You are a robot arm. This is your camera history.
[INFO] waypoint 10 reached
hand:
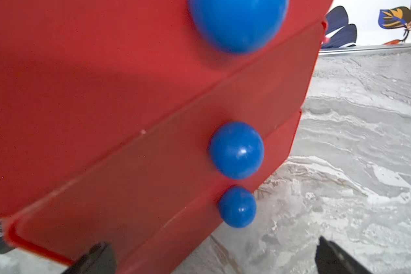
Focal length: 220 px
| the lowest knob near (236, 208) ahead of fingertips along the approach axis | 62 millimetres. |
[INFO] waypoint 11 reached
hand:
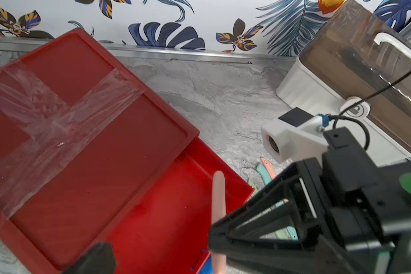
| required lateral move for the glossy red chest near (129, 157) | Left. |
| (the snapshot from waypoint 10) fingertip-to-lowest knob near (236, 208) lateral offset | Right: 15 millimetres. |
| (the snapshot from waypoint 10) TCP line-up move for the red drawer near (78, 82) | Left: 39 millimetres, up: 72 millimetres. |
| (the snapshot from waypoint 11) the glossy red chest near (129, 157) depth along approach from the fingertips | 133 millimetres. |
